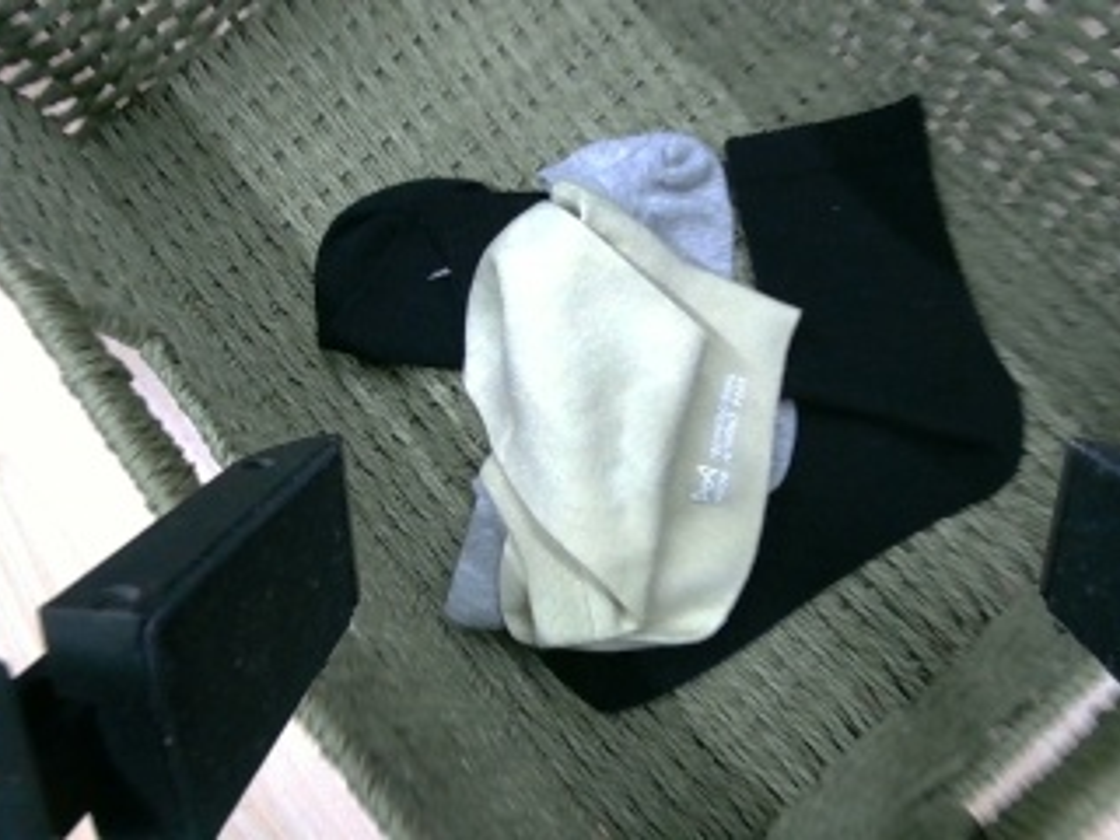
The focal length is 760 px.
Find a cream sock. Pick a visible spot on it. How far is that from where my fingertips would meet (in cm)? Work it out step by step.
Where the fingertips would meet: at (692, 463), depth ≈ 11.2 cm
Cream sock: at (628, 435), depth ≈ 23.1 cm
Forward = object depth - fingertip depth = 23.1 - 11.2 = 11.9 cm
Right of the fingertips ≈ -1.0 cm
Down from the fingertips ≈ -0.2 cm
Straight-line distance = sqrt(forward^2 + right^2 + down^2) = sqrt(11.9^2 + (-1.0)^2 + (-0.2)^2) = 11.9 cm
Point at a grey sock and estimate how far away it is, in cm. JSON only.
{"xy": [645, 173], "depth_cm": 26.9}
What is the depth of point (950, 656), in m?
0.25
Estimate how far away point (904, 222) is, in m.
0.28
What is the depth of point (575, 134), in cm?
29.9
